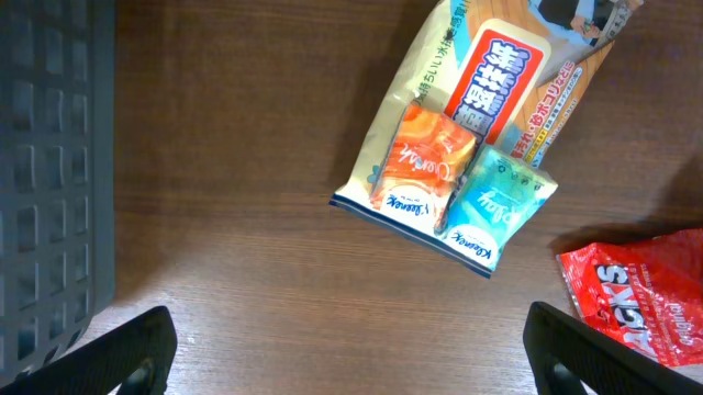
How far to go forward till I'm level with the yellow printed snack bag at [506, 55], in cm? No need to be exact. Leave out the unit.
19
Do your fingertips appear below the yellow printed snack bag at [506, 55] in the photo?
yes
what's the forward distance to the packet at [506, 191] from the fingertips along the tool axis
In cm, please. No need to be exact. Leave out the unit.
14
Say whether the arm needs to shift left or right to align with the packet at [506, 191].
right
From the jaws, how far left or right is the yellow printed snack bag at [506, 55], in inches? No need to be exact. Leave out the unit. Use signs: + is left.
-4
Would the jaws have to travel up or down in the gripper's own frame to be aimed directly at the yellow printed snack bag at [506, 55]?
up
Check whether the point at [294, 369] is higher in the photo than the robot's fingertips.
no
